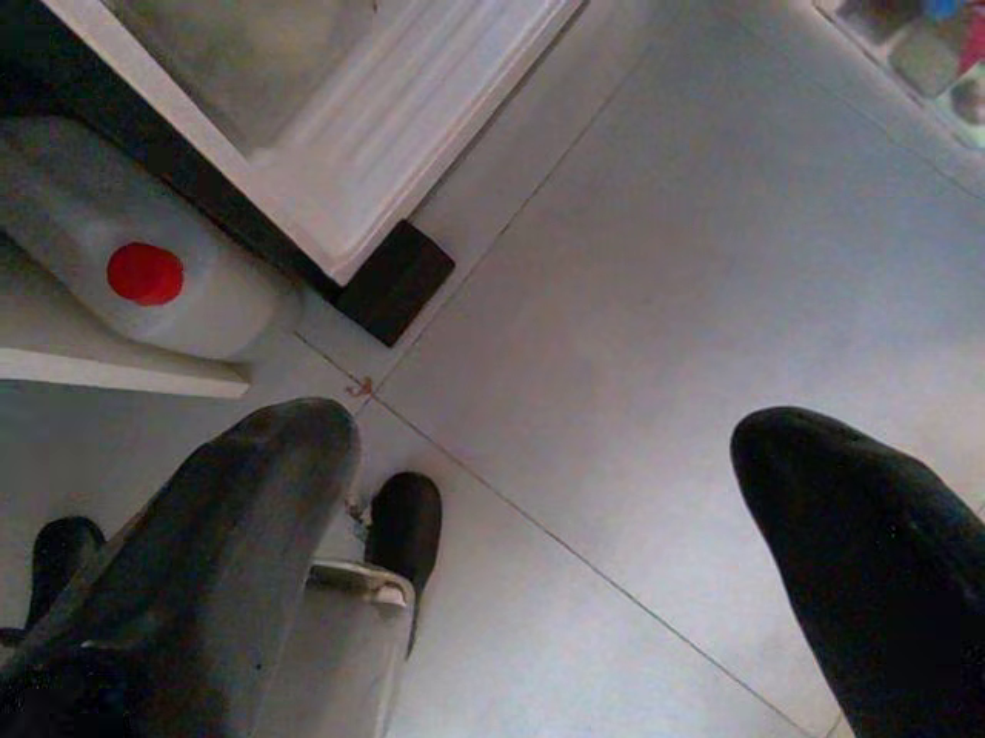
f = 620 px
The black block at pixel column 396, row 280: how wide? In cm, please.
Looks like 7.1cm.
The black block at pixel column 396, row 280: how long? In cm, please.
I'd say 11.1cm.
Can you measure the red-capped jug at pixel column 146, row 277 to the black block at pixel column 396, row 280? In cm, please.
~25.8cm
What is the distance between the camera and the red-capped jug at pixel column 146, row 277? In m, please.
0.416m, roughly.
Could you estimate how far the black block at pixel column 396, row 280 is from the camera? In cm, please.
I'd estimate 63.6cm.
